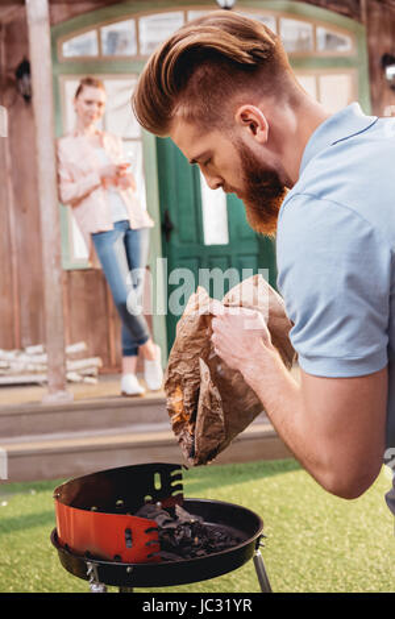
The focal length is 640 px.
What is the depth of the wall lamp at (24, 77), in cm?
526.2
